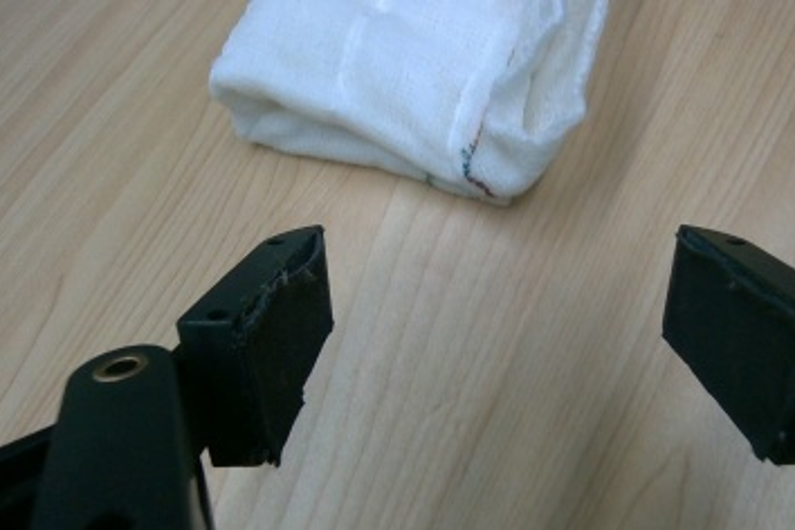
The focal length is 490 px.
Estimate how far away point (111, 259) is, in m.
0.19
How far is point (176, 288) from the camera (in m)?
0.18
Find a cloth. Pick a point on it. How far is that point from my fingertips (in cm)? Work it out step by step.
Where the fingertips would meet: pixel (508, 278), depth ≈ 11.2 cm
Cloth: pixel (423, 86), depth ≈ 15.8 cm
Forward = object depth − fingertip depth = 15.8 − 11.2 = 4.6 cm
Right of the fingertips ≈ -2.3 cm
Down from the fingertips ≈ -6.1 cm
Total distance = √(forward² + right² + down²) = √(4.6² + (-2.3)² + (-6.1)²) = 8.0 cm
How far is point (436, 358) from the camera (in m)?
0.15
